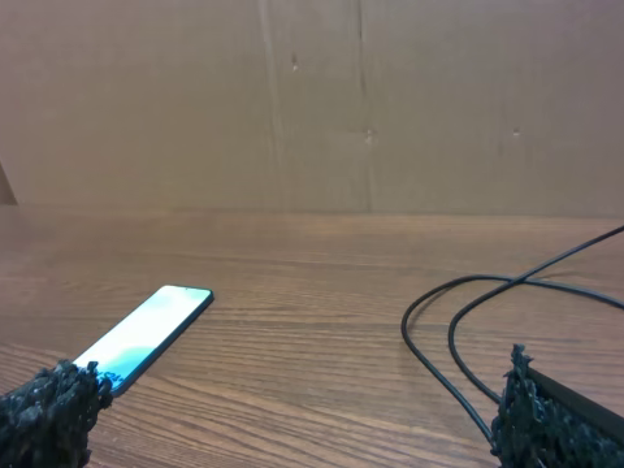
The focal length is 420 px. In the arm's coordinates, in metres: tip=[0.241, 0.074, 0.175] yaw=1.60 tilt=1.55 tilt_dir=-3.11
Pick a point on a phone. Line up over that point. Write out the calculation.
Phone: pixel (130, 346)
Where the gripper would land: below the picture
Offset right in the picture: about -0.194 m
Offset up in the picture: about 0.251 m
Picture right, in the arm's axes = (cos(yaw), sin(yaw)) = (cos(1.60), sin(1.60)) = (-0.029, 1.000)
Picture up, in the arm's axes = (-sin(yaw), cos(yaw)) = (-1.000, -0.029)
Move = offset right * picture right + offset up * picture up = -0.194 * (-0.029, 1.000) + 0.251 * (-1.000, -0.029) = (-0.245, -0.201) m
Target = tip + move = (0.241, 0.074) + (-0.245, -0.201) = (-0.004, -0.127) m
Length of the move = sqrt((-0.245)^2 + (-0.201)^2) = 0.317 m
Already lined up (within 0.02 m)? 0.317 >= 0.02, so no
